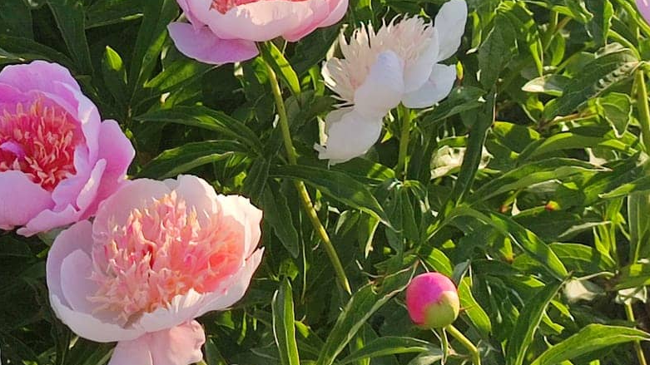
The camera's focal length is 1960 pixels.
**Question:** The flower center at (161, 257) — depth (millimetres)? Just the number.
**Answer:** 1135

**Question:** I'd like the distance from the camera to point (185, 268). Answer in millimetres. Just the number.
**Answer:** 1142

**Question:** How far into the scene is point (384, 51), counting from the camera (millimetres)? Just the number.
**Answer:** 1257

